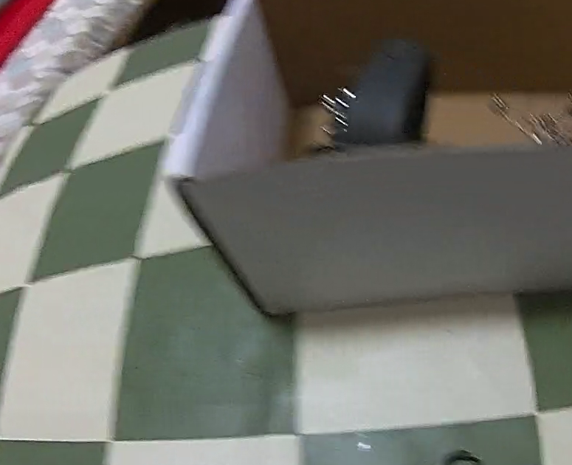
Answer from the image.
### What distance is the green-and-cream checked table @ (408,367) from the camera at?
1) 28.7cm
2) 13.6cm
2

### What distance separates the white cardboard box @ (482,227) from the camera?
1) 3.0cm
2) 11.4cm
3) 5.8cm
2

### Estimate the camera's range to the spot at (483,425).
1) 22.2cm
2) 11.8cm
3) 41.5cm
2

### Please report the distance between the lens and the spot at (296,124).
1) 49.8cm
2) 32.9cm
3) 21.7cm
3

### Depth estimate for the spot at (198,357), please.
1) 16.0cm
2) 7.8cm
3) 5.4cm
4) 11.2cm
1

